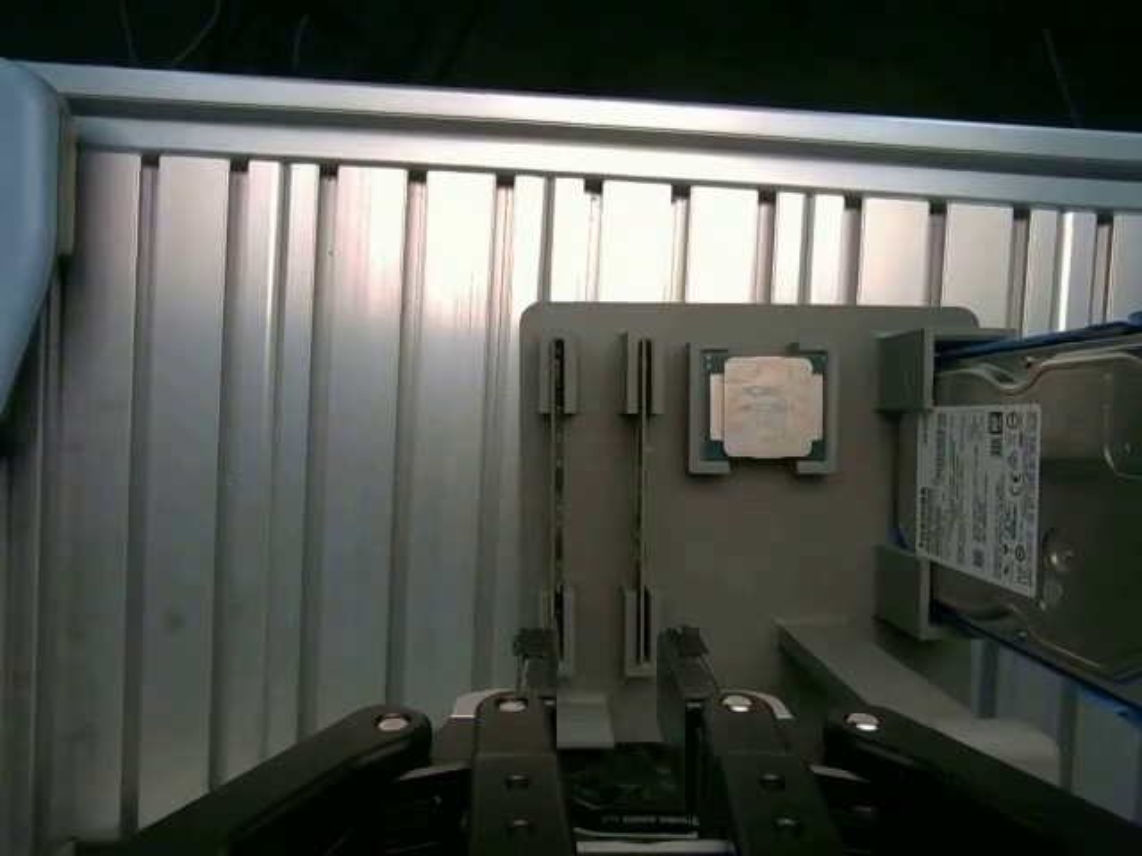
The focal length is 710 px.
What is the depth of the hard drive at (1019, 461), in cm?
23.8
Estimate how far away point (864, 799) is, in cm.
9.7
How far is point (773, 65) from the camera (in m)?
1.127
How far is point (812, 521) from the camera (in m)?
0.315
